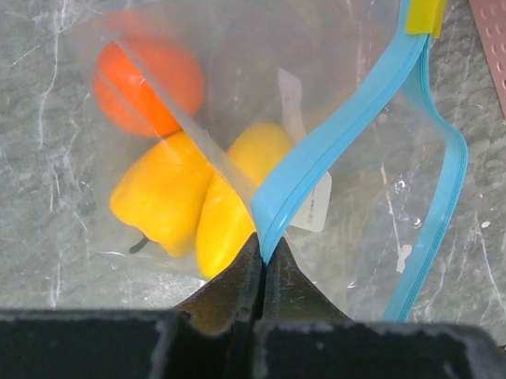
Rotating the picture 90 degrees counterclockwise, which would sit farther right, the orange at pixel (132,107) or the yellow bell pepper at pixel (157,196)?
the yellow bell pepper
In a coordinate system for this image where y increases upward, would the yellow bell pepper at pixel (157,196) get a lower y value than the orange at pixel (132,107)?
yes
If the right half of the photo were blacked out, could you still see the orange at pixel (132,107)?
yes
